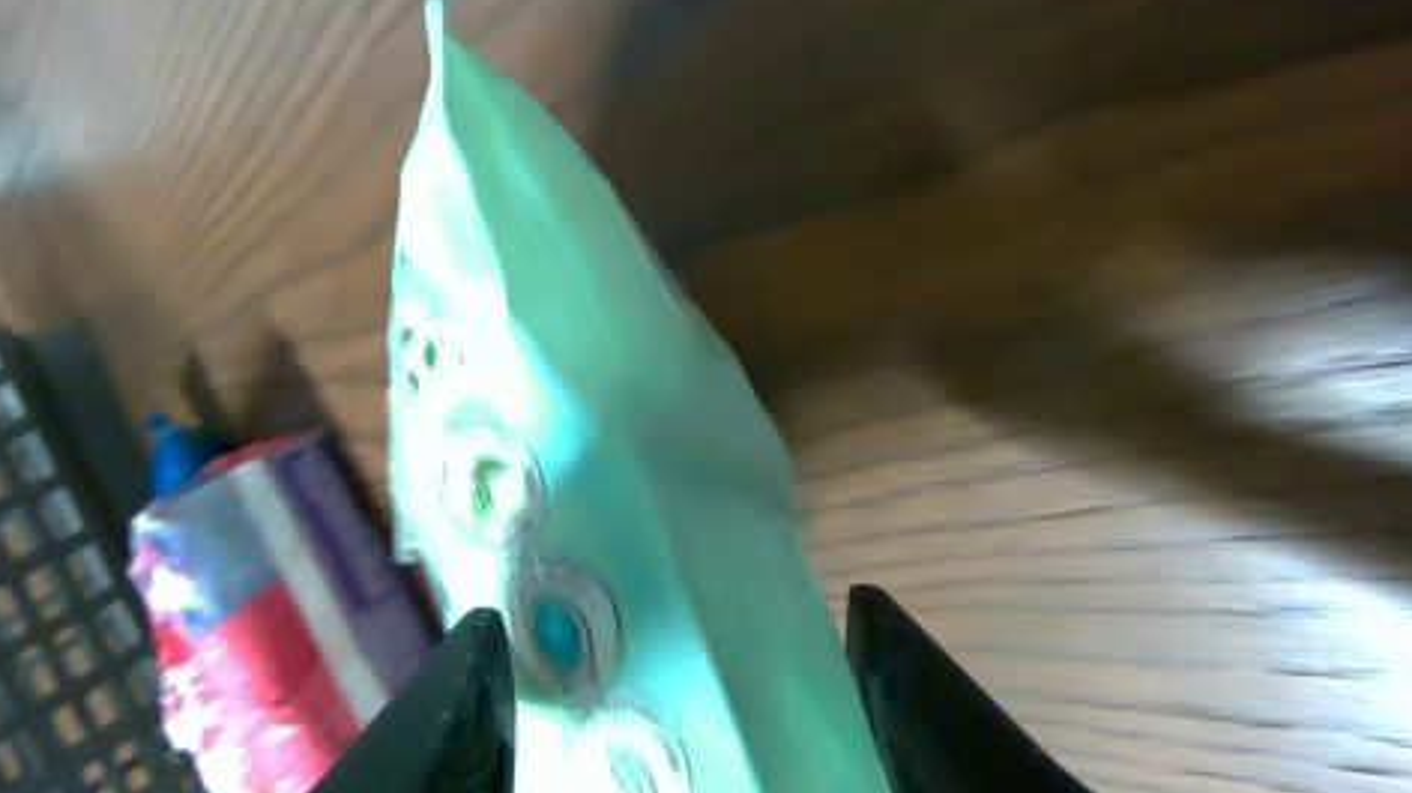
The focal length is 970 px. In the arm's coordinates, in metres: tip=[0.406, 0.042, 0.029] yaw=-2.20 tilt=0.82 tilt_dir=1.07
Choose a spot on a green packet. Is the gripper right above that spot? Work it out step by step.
Green packet: at (593, 492)
Going straight down, the gripper lands at: (647, 681)
Gap right in the picture ≈ -0.009 m
Gap up in the picture ≈ 0.017 m
Picture right, in the arm's axes = (cos(yaw), sin(yaw)) = (cos(-2.20), sin(-2.20)) = (-0.589, -0.808)
Picture up, in the arm's axes = (-sin(yaw), cos(yaw)) = (0.808, -0.589)
Move = gap right * picture right + gap up * picture up = -0.009 * (-0.589, -0.808) + 0.017 * (0.808, -0.589) = (0.019, -0.003) m
New position = tip + move = (0.406, 0.042) + (0.019, -0.003) = (0.425, 0.039) m
Length of the move = sqrt(0.019^2 + (-0.003)^2) = 0.019 m
Lined up (within 0.02 m)? 0.019 < 0.02, so yes
